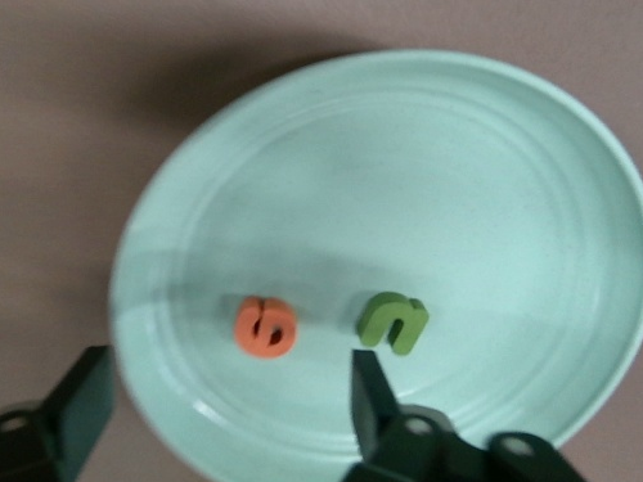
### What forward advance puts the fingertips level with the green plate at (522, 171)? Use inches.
1.1 inches.

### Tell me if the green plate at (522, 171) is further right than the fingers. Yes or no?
Yes.

